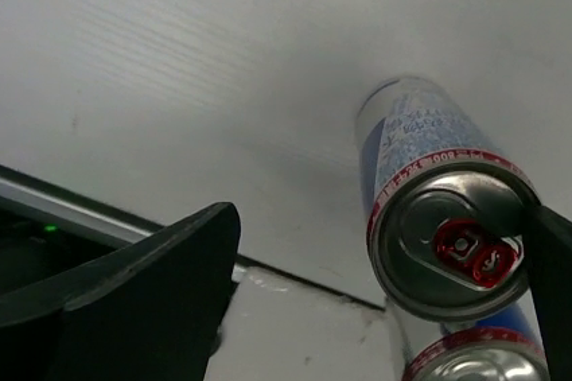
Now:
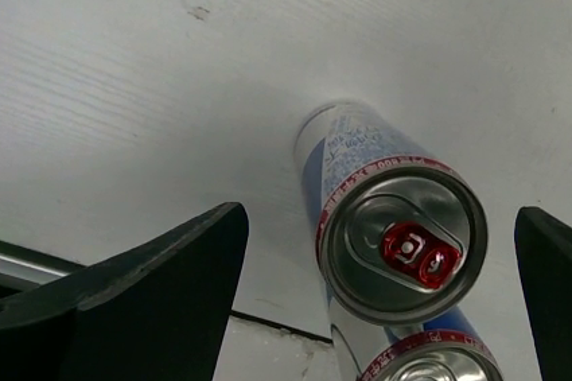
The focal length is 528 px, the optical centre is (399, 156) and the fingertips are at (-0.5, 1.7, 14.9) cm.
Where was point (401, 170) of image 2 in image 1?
[457, 165]
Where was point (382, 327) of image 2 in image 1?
[433, 321]
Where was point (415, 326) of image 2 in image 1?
[467, 323]
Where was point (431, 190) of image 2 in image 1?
[488, 186]
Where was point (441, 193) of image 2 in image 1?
[499, 189]
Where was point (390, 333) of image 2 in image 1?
[442, 325]
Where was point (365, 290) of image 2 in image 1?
[415, 284]
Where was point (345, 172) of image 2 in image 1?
[399, 163]
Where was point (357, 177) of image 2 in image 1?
[411, 170]
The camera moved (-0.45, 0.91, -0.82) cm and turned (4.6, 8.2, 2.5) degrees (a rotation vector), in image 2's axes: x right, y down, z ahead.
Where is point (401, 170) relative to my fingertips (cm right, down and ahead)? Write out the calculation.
Match in image 1: (457, 165)
Lens distortion: small
With the camera's turn undone = (457, 165) rotated by (-4.6, -8.2, -2.5) degrees = (383, 207)
Disparity in y = 207 - 170 = 37 px
Pixels from centre = 207 - 156 = 51 px
Depth = (focal length × move down - pixels from centre × move ahead) / disparity = (528 × 0.91 - 51 × (-0.82)) / 37 = (480.48 - (-41.82)) / 37 = 522.3 / 37 = 14.1 cm
Right of the camera = (x - centre x) × depth / focal length = (401 - 399) × 14.1 / 528 = 0.1 cm
Down from the camera = (y - centre y) × depth / focal length = (170 - 156) × 14.1 / 528 = 0.4 cm
Offset = (right, down, depth) - fingertips = (0.1, 0.4, 14.1) - (-0.5, 1.7, 14.9) = (0.6, -1.3, -0.8) cm
Would the fingertips close on that exact spot? maybe
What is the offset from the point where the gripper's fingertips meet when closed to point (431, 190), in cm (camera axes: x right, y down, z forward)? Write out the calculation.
Match in image 1: (488, 186)
Lens distortion: small
With the camera's turn undone = (488, 186) rotated by (-4.6, -8.2, -2.5) degrees = (414, 226)
Disparity in y = 226 - 190 = 36 px
Pixels from centre = 226 - 156 = 70 px
Depth = (focal length × move down - pixels from centre × move ahead) / disparity = (528 × 0.91 - 70 × (-0.82)) / 36 = (480.48 - (-57.4)) / 36 = 537.88 / 36 = 14.9 cm
Right of the camera = (x - centre x) × depth / focal length = (431 - 399) × 14.9 / 528 = 0.9 cm
Down from the camera = (y - centre y) × depth / focal length = (190 - 156) × 14.9 / 528 = 1.0 cm
Offset = (right, down, depth) - fingertips = (0.9, 1.0, 14.9) - (-0.5, 1.7, 14.9) = (1.4, -0.7, 0.0) cm
Would the fingertips close on that exact spot? maybe
